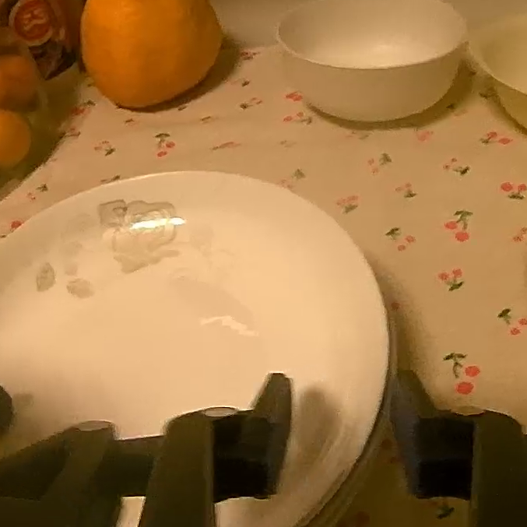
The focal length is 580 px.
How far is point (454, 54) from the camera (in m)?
0.296
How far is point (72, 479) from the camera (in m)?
0.069
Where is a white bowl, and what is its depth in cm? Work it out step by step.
Pixel: (402, 69)
Endpoints: (284, 55), (462, 55)
Apparent size = 462 - 284 = 178 px
Physical size ≈ 9.5 cm
Distance = focal length * physical size / apparent size = 580 * 9.5 / 178 = 31.0 cm
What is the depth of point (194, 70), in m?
0.349
